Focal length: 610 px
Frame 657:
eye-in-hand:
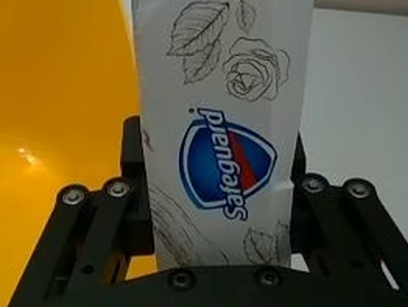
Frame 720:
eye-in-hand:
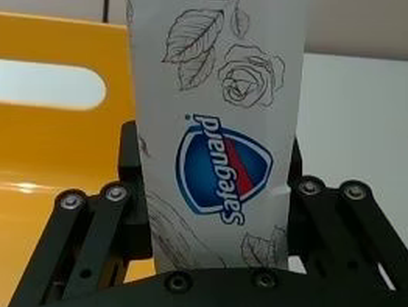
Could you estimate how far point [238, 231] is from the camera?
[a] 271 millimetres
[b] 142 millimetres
b
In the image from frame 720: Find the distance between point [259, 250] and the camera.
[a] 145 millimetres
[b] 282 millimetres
a
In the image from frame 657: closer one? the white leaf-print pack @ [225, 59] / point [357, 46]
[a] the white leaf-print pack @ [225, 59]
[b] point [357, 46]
a
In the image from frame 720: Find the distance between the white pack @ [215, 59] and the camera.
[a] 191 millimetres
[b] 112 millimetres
b
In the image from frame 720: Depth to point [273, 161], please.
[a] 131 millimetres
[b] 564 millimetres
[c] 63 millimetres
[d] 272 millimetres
a
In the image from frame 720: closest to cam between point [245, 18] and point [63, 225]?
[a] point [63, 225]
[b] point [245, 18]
b
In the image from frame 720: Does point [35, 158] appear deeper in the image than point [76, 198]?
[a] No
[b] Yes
b
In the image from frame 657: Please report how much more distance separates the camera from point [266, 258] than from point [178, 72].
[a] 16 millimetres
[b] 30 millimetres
b
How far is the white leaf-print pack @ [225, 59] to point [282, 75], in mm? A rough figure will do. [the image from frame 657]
12 millimetres
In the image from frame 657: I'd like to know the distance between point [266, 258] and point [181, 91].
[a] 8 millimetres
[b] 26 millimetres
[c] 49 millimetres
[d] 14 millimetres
c
